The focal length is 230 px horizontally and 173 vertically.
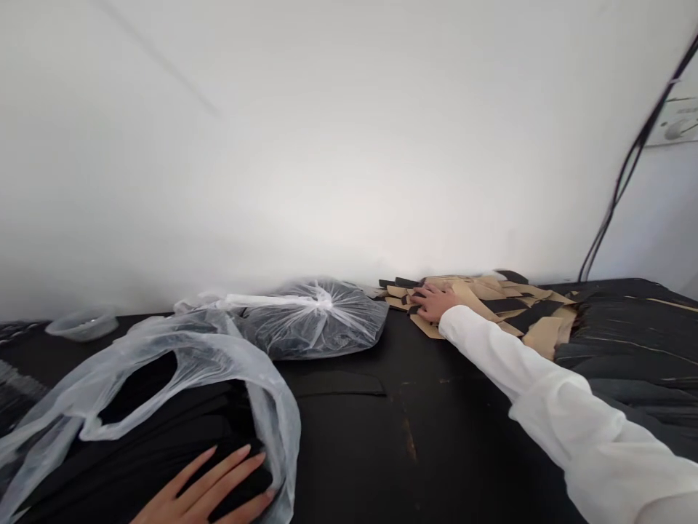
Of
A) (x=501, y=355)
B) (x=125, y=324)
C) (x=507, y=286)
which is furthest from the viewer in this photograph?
(x=125, y=324)

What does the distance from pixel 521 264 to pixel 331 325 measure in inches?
21.66

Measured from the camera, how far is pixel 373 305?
0.498 meters

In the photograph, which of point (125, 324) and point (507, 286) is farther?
point (125, 324)

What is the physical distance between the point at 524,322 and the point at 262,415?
1.718 feet

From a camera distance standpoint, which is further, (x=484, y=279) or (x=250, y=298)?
(x=484, y=279)

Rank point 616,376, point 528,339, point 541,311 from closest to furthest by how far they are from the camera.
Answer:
point 616,376 < point 528,339 < point 541,311

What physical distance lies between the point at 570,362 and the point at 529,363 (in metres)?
0.206

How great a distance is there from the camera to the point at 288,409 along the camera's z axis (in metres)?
0.325

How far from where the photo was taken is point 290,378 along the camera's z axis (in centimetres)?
43.5

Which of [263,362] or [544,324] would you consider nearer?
[263,362]

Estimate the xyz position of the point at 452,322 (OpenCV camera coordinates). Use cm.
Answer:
(19.6, 15.1, 43.2)

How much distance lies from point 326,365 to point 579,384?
0.370m

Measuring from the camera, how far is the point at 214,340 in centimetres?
39.2

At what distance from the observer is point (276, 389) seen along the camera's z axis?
0.344 metres

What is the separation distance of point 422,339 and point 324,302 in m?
0.234

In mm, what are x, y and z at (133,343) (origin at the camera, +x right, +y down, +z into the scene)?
(-328, 164, 363)

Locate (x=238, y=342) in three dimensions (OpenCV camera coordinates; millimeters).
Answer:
(-183, 177, 388)

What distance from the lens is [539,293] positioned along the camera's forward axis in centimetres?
55.8

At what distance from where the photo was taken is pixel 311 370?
0.442 m

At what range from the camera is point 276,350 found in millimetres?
447

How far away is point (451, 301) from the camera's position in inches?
19.84

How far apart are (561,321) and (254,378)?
58.5cm
